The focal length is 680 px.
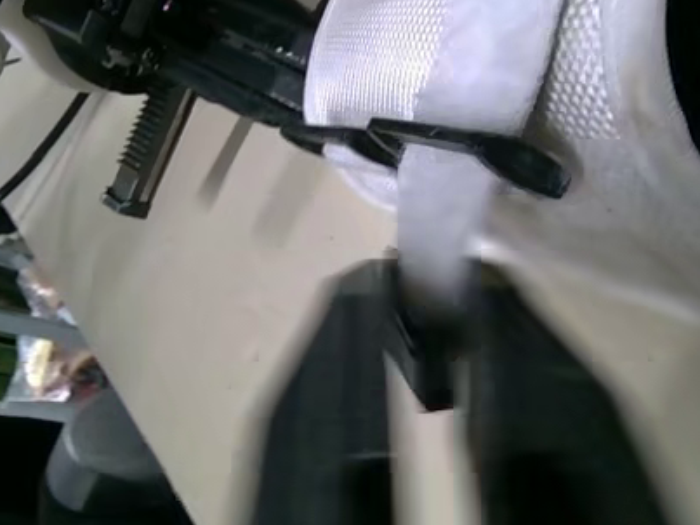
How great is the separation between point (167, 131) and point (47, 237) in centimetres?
11.9

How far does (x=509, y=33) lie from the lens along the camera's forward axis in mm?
78

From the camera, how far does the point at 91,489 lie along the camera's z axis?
1.325ft

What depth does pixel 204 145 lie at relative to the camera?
0.787 ft

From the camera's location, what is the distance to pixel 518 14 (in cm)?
7.7

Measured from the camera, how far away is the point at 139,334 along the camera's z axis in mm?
238

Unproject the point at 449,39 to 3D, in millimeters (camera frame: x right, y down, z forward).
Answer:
(12, -28, 83)

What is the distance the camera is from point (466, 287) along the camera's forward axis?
3.32 inches

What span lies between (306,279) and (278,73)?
0.06 m

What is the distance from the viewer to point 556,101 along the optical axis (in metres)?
0.08

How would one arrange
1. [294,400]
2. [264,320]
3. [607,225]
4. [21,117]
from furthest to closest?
[21,117]
[264,320]
[607,225]
[294,400]

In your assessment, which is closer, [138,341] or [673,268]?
[673,268]

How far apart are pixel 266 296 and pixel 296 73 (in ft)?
0.21

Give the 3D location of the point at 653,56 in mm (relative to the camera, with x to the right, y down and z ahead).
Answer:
(35, -23, 75)

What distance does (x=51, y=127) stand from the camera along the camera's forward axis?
328 millimetres

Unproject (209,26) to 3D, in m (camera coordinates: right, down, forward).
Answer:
(-0.039, -0.065, 0.185)

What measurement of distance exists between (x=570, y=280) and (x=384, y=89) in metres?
0.05

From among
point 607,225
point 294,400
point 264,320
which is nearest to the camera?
point 294,400

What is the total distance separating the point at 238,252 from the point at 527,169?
0.464ft

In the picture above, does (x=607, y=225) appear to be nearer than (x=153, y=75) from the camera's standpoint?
Yes

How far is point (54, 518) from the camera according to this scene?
416mm
